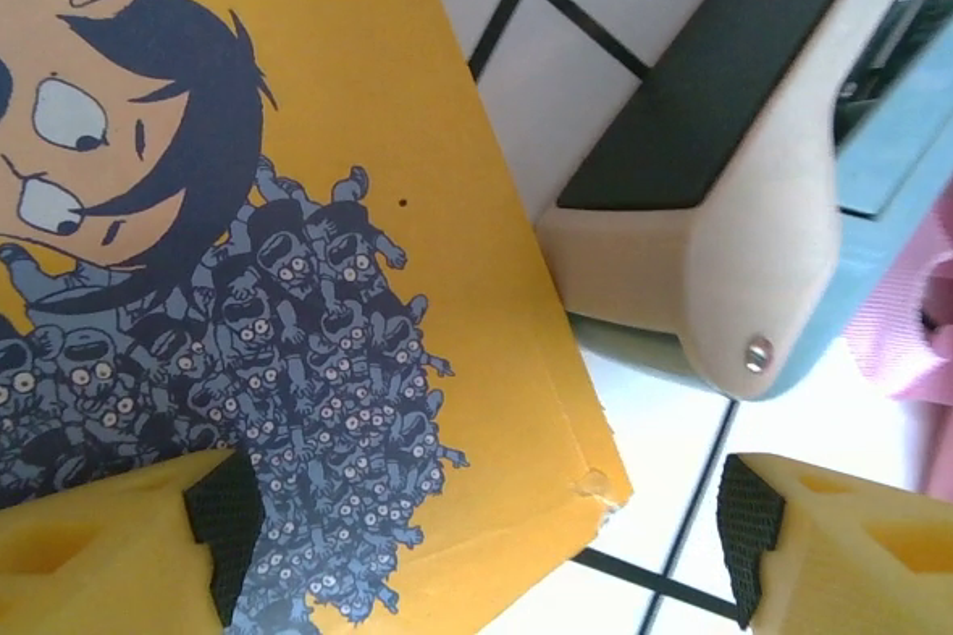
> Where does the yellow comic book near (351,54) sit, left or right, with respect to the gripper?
left
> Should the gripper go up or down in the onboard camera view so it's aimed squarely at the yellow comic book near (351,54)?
up
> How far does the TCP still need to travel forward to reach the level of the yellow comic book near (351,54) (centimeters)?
3.4
